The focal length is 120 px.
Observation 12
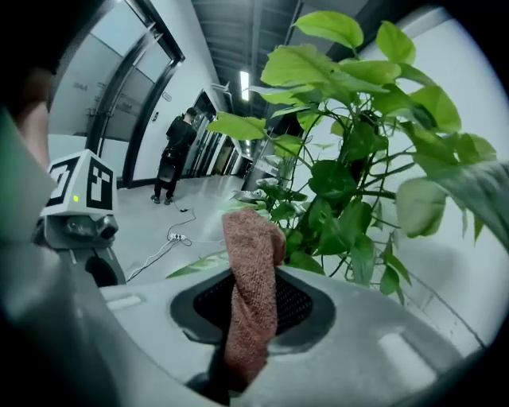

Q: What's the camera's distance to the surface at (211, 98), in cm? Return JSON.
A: {"answer_cm": 262.1}
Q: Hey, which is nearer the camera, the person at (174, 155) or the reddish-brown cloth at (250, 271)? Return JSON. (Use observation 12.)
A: {"answer": "reddish-brown cloth"}
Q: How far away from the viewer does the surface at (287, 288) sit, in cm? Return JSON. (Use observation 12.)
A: {"answer_cm": 7.0}
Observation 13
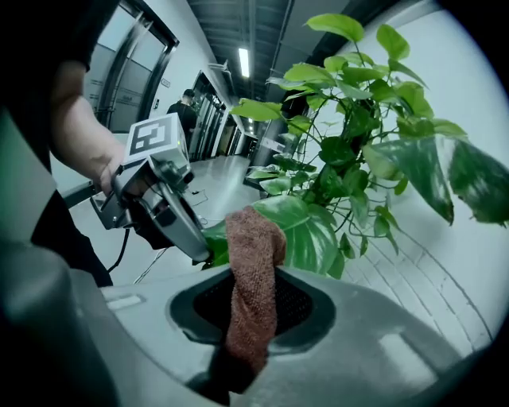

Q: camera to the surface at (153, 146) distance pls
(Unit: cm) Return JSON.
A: {"answer_cm": 9.7}
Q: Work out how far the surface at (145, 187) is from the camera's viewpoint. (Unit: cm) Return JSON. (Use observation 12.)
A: {"answer_cm": 186.7}
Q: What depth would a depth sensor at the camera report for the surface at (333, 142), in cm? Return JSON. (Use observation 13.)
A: {"answer_cm": 29.3}
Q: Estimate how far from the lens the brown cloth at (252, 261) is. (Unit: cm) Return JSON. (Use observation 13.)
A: {"answer_cm": 7.9}
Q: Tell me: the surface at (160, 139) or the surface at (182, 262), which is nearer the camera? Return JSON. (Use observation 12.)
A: {"answer": "surface at (182, 262)"}
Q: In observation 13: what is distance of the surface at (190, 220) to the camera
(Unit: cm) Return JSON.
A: {"answer_cm": 12.0}
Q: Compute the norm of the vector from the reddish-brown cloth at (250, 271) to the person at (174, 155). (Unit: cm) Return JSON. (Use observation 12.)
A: {"answer_cm": 216.1}
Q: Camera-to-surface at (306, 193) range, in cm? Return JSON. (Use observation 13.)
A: {"answer_cm": 34.2}
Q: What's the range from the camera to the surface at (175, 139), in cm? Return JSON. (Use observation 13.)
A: {"answer_cm": 10.6}
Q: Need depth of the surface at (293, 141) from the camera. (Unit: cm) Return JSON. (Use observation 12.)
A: {"answer_cm": 35.0}
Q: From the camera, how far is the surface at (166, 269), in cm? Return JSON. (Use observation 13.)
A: {"answer_cm": 76.5}
